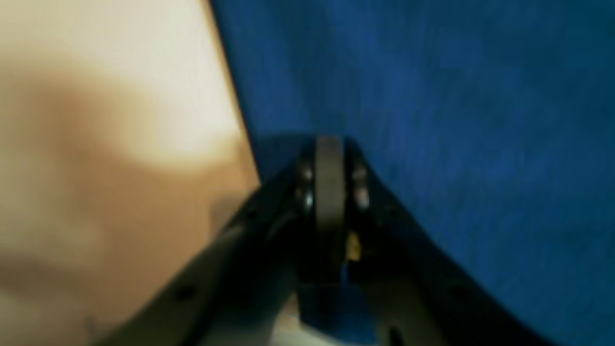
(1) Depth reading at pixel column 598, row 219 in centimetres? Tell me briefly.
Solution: Around 11.2 cm.
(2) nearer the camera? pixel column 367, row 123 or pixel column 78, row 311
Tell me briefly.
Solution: That's pixel column 367, row 123.
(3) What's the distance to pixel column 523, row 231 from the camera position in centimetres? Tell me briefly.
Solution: I'd estimate 11.8 cm.
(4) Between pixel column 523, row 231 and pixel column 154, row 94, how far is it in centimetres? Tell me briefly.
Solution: That's roughly 14.7 cm.
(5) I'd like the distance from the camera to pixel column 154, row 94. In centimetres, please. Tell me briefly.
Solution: The camera is 14.1 cm from pixel column 154, row 94.
